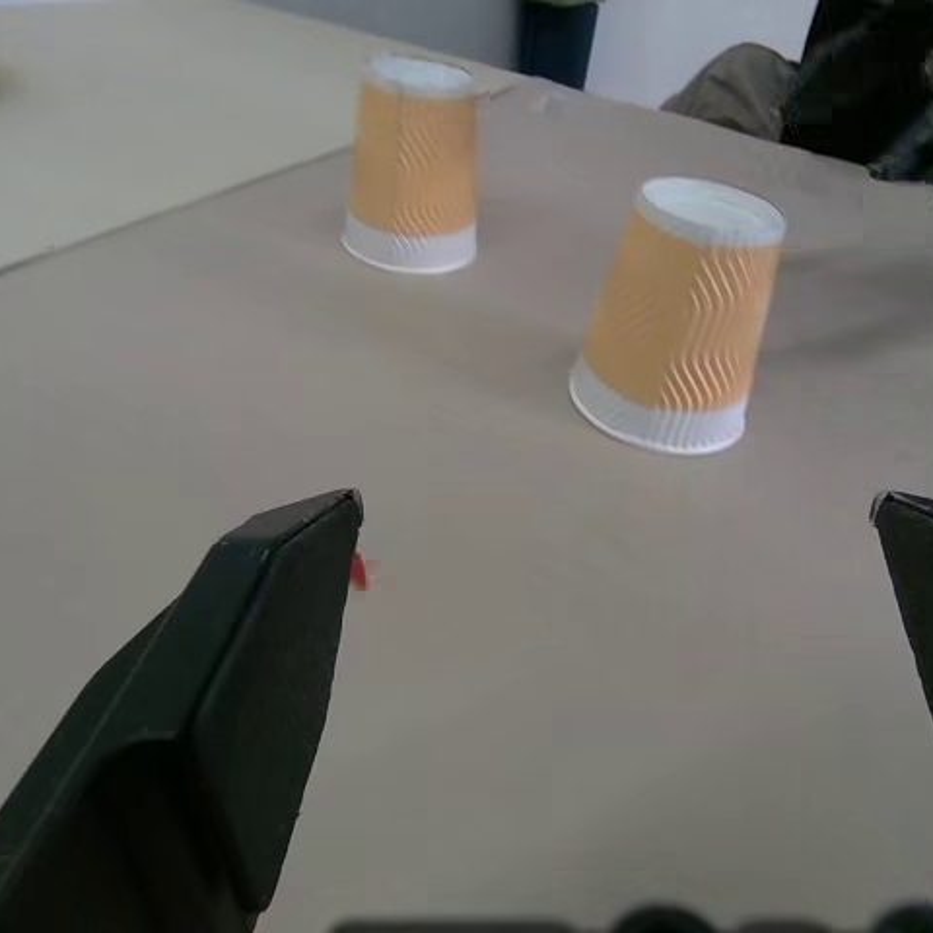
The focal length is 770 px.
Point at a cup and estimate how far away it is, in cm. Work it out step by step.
Pixel: (661, 378)
Edge pixels: (648, 447), (702, 182)
Span in the image = √((702 − 648)² + (447 − 182)²) = 270 px
Real span ≈ 10.0 cm
Distance = focal length × real span ÷ span in the image = 770 × 10.0 ÷ 270 = 28.5 cm
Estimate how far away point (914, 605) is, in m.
0.089
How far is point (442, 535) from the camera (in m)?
0.238
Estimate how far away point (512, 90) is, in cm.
66.0
